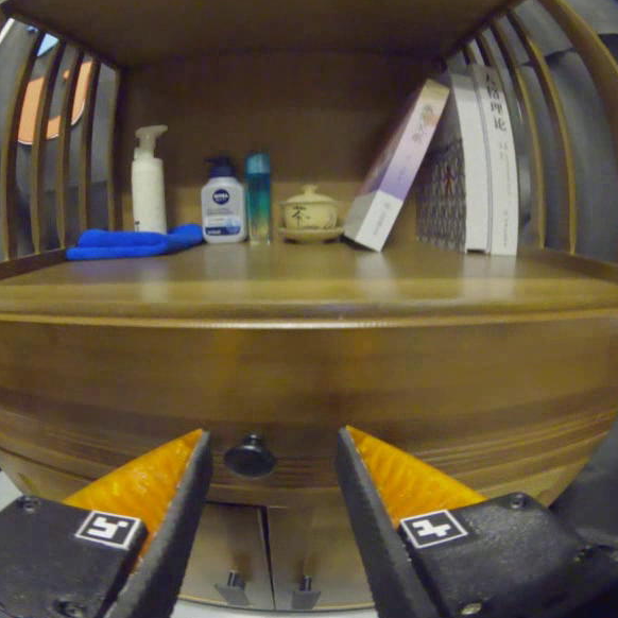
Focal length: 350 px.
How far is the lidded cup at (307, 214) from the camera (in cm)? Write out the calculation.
Real size ~ 7.1 cm
Opposite edges: (281, 214), (339, 214)
Apparent size = 339 - 281 = 58 px
Distance from the camera = focal length * real size / apparent size = 350 * 7.1 / 58 = 42.8 cm
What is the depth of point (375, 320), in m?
0.150
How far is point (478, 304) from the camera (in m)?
0.150
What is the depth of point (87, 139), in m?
0.369
